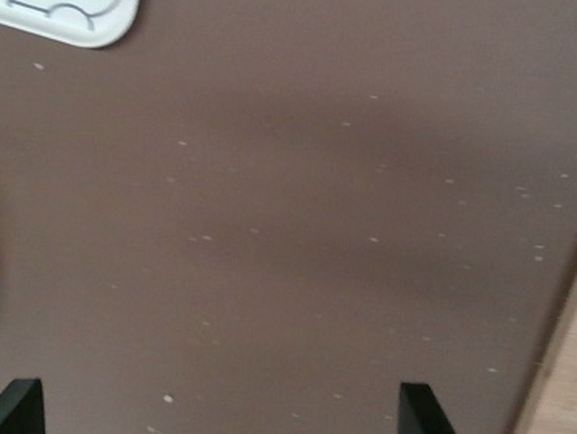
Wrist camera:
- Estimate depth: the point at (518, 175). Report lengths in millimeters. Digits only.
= 450
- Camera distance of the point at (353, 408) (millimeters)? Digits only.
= 527
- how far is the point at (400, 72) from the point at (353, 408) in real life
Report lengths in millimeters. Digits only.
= 286
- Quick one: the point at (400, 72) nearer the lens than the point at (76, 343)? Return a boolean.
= true
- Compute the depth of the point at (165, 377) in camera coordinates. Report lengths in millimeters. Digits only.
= 510
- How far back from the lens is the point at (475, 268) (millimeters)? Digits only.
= 478
